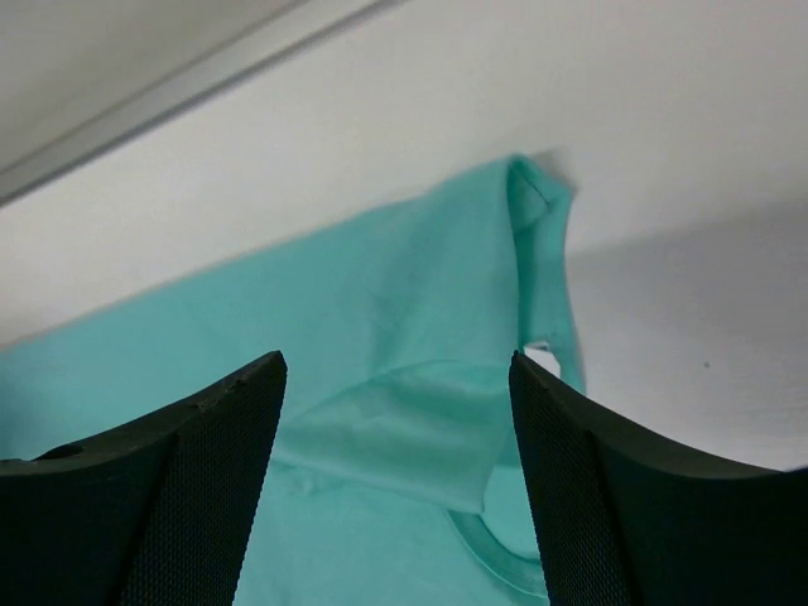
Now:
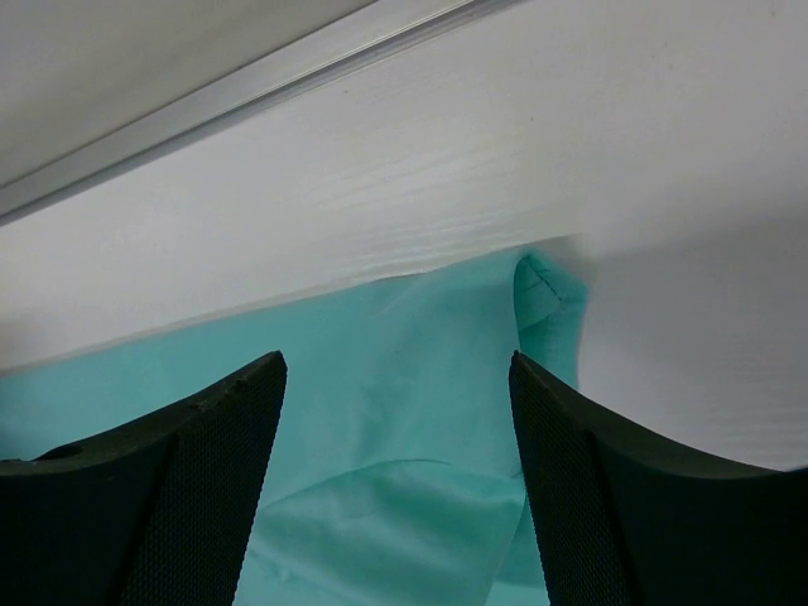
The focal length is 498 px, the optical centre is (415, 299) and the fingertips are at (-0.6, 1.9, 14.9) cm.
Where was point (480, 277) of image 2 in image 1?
[475, 188]
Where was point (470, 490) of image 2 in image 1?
[477, 380]
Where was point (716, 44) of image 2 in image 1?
out of view
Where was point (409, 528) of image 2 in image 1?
[423, 421]
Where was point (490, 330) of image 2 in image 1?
[487, 235]
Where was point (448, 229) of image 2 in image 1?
[444, 151]
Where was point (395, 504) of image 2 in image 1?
[410, 401]
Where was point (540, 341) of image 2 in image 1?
[531, 243]
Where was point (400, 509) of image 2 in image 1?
[414, 404]
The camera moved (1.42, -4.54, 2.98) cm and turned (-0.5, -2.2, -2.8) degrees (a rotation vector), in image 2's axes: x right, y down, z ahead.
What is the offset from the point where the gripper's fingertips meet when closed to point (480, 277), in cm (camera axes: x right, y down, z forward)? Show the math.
In image 1: (475, 188)
Lens distortion: small
Without the rotation = (475, 188) rotated by (0.5, 2.2, 2.8) degrees = (500, 186)
Shift in y = 186 − 277 = -91 px
Pixels from centre = 186 − 299 = -113 px
Depth = (focal length × move down − pixels from centre × move ahead) / shift = (498 × (-4.54) − (-113) × 2.98) / (-91) = (-2260.92 − (-336.74)) / (-91) = -1924.18 / (-91) = 21.1 cm
Right of the camera = (x − centre x) × depth / focal length = (480 − 415) × 21.1 / 498 = 2.8 cm
Down from the camera = (y − centre y) × depth / focal length = (277 − 299) × 21.1 / 498 = -0.9 cm
Offset = (right, down, depth) − fingertips = (2.8, -0.9, 21.1) − (-0.6, 1.9, 14.9) = (3.4, -2.8, 6.2) cm
Between the fingers? no
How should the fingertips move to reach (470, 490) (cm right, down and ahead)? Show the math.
In image 1: (477, 380)
Lens distortion: small
Without the rotation = (477, 380) rotated by (0.5, 2.2, 2.8) degrees = (492, 379)
Shift in y = 379 − 490 = -111 px
Pixels from centre = 379 − 299 = 80 px
Depth = (focal length × move down − pixels from centre × move ahead) / shift = (498 × (-4.54) − 80 × 2.98) / (-111) = (-2260.92 − 238.4) / (-111) = -2499.32 / (-111) = 22.5 cm
Right of the camera = (x − centre x) × depth / focal length = (470 − 415) × 22.5 / 498 = 2.5 cm
Down from the camera = (y − centre y) × depth / focal length = (490 − 299) × 22.5 / 498 = 8.6 cm
Offset = (right, down, depth) − fingertips = (2.5, 8.6, 22.5) − (-0.6, 1.9, 14.9) = (3.1, 6.7, 7.6) cm
Between the fingers? no
